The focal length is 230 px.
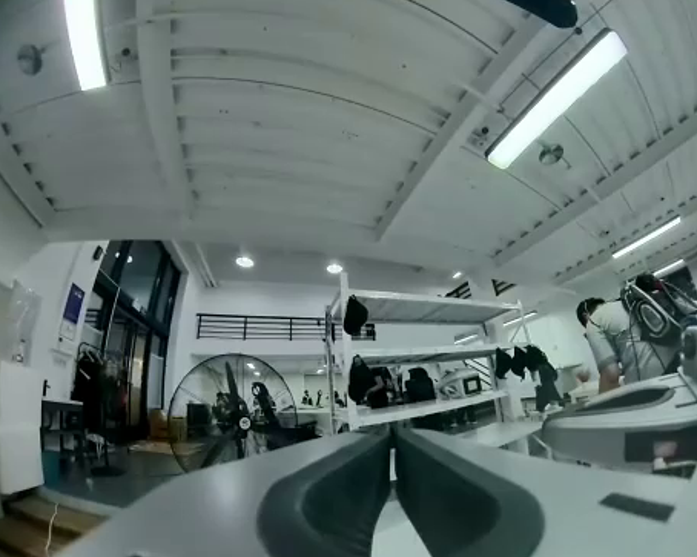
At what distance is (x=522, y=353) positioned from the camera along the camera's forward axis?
66.36 inches

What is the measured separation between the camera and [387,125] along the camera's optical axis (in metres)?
1.541

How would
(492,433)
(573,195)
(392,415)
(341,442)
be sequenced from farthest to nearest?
1. (573,195)
2. (492,433)
3. (392,415)
4. (341,442)

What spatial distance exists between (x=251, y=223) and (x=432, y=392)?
266.0cm

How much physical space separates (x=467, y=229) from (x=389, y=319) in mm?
1492

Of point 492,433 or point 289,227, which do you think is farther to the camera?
point 289,227

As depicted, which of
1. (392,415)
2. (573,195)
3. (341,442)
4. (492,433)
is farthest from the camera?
(573,195)

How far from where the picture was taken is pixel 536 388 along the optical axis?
1.621 metres

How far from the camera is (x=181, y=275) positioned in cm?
587.7

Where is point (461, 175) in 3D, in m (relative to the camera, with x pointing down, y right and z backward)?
(-0.967, 0.977, -1.899)

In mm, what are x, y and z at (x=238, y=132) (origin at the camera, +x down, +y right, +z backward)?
(-1058, -806, -1547)

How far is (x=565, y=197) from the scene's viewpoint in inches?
74.58

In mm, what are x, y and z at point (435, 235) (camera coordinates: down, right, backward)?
(-545, 1030, -2689)

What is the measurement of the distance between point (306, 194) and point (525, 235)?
2.734 m

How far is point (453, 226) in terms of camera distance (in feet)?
8.265

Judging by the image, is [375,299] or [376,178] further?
[376,178]

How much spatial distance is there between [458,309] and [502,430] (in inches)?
50.38

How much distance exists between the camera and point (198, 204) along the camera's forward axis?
2.095 metres

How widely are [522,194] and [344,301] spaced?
2.142m

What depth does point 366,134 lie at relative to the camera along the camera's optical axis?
5.305ft

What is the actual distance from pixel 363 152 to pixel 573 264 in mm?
4232

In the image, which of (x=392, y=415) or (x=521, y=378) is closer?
(x=392, y=415)

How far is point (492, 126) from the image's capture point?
144.4 cm
